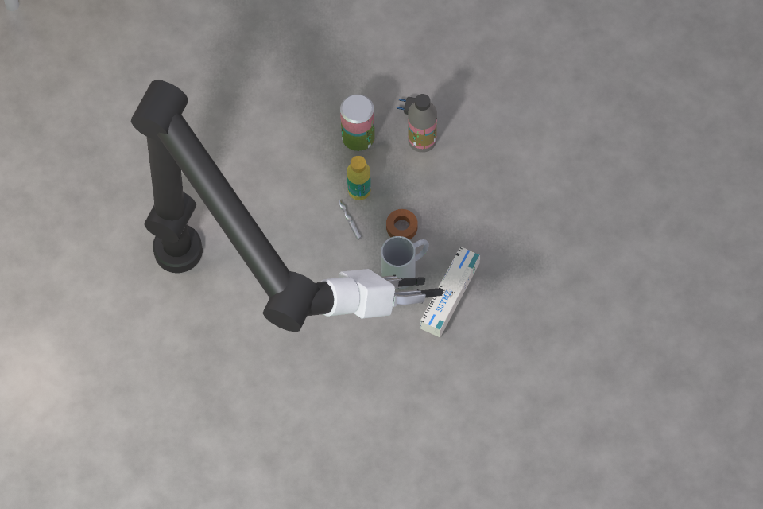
Seen from the camera, the mug at pixel 400,257 lies at a depth of 4.37 meters.
Looking through the camera, pixel 456,221 is about 4.42 meters away.
The camera is separated from pixel 432,138 by 4.46 meters.
The box at pixel 451,292 is at a depth of 4.32 meters.
Of the pair pixel 215,183 and pixel 127,111, the one farther out is pixel 127,111.
The bottle at pixel 358,178 sits 4.37 meters from the camera.
The distance from the camera to pixel 267,274 is 3.84 meters.
The depth of pixel 433,324 is 4.29 meters.
